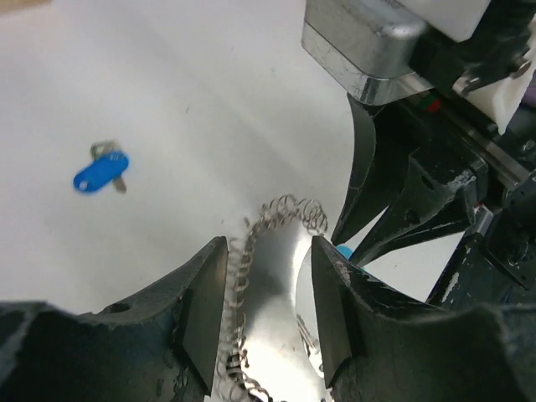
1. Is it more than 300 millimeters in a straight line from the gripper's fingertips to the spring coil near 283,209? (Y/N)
N
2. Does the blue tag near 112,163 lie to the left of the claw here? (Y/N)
Y
